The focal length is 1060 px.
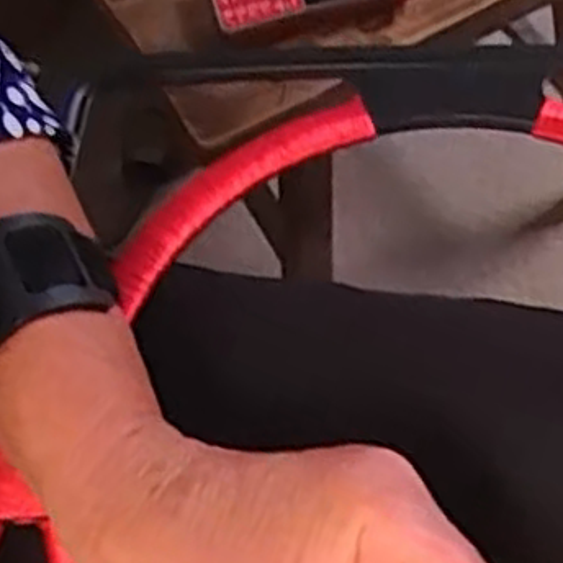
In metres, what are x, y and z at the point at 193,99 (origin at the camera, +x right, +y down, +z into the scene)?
(-0.053, -0.111, 0.649)

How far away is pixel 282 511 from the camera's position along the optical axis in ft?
0.925

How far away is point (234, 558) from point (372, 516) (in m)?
0.037

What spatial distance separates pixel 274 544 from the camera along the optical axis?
0.277 metres

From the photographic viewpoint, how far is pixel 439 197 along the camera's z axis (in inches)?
40.12

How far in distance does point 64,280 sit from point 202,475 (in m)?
0.077

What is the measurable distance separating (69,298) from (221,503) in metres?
0.082

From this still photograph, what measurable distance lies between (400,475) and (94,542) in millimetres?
84

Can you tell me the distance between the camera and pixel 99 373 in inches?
12.47

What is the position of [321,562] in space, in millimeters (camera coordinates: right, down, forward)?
(11, 73, 278)

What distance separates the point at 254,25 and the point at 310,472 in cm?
44.1

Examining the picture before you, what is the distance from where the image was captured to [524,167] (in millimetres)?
977

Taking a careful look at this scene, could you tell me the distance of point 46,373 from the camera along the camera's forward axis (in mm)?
315

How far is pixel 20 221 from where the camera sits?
338mm

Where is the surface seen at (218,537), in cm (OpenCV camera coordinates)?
(-1.6, 6.7, 28.1)

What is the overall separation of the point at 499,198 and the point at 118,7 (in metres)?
0.444

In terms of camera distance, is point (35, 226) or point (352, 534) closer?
point (352, 534)

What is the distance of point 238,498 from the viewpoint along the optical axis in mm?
286

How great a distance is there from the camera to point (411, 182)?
1020 millimetres
